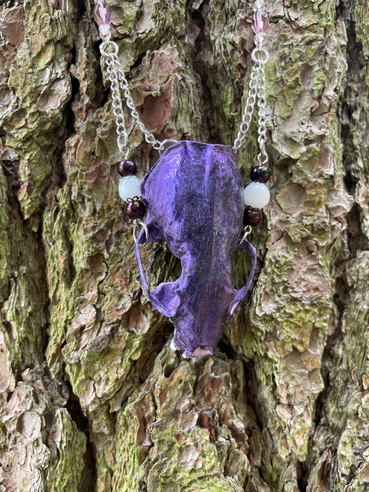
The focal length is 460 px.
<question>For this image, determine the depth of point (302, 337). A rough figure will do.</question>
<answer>16 centimetres</answer>
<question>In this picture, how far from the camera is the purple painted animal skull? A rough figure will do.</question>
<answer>15 centimetres</answer>
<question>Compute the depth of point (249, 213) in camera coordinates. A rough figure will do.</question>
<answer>16 centimetres</answer>
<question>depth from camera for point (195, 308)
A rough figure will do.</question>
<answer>15 centimetres</answer>
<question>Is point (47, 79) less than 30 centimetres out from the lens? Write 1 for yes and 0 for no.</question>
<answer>1</answer>
